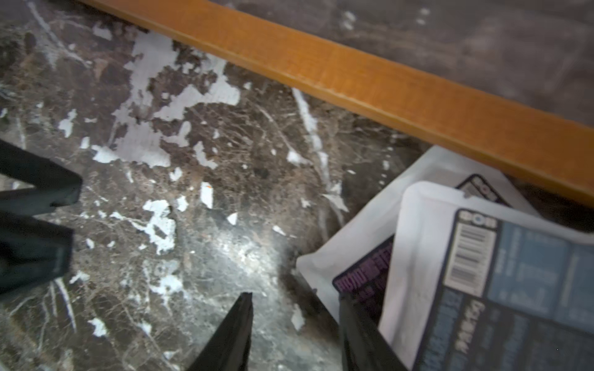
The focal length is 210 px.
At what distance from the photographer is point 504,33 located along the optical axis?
0.091 metres

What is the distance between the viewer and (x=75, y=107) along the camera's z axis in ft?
0.516

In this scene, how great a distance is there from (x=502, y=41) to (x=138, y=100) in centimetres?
20.6

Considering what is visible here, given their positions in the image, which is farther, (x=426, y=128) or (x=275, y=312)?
(x=275, y=312)

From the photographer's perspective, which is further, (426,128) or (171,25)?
(171,25)

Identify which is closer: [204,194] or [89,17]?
[204,194]

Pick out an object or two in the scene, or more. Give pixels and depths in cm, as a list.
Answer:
- grey-blue-label pouch (514, 272): 8.0 cm

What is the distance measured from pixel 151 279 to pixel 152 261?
0.011 metres

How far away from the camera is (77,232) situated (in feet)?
0.510

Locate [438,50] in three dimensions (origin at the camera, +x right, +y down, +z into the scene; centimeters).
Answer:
(6.8, -5.9, 9.7)

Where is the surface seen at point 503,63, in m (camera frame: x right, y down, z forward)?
(0.092, -0.051, 0.091)

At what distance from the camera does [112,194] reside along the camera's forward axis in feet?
0.483

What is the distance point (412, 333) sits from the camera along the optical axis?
0.087 meters

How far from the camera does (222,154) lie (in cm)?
12.6

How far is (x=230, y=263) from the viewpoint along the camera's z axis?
12.4 centimetres

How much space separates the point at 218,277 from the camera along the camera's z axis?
126mm

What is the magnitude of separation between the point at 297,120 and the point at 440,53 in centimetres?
7.3

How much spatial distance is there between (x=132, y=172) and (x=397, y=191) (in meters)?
0.167
